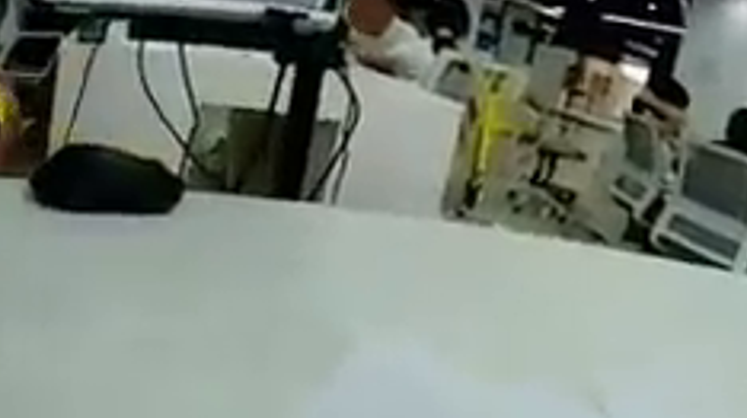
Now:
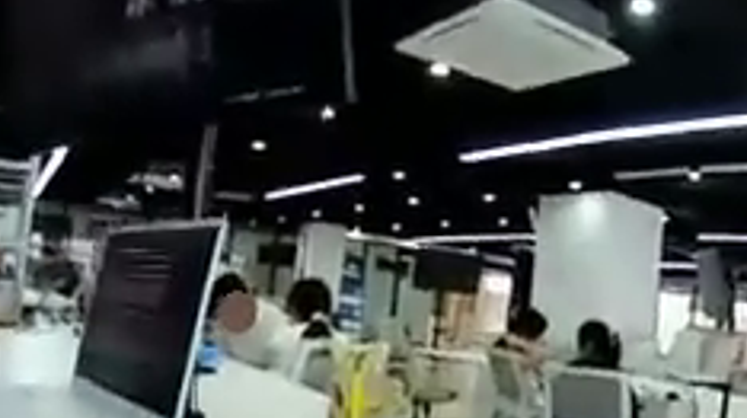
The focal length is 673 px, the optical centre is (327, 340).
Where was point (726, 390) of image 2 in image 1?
out of view
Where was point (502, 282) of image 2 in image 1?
[640, 71]
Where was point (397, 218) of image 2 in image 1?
out of view
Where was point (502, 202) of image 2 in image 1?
out of view
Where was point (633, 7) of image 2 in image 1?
out of view
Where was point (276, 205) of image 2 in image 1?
out of view
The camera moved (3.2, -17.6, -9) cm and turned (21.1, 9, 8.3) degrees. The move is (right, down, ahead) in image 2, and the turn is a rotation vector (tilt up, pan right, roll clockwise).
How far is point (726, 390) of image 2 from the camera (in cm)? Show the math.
Match in image 1: out of view, so can't triangulate
Depth by eye ≈ 307.1 cm
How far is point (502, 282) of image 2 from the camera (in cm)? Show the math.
Match in image 1: (640, 71)
Lens distortion: too large to triangulate
Depth by eye ≈ 538.8 cm
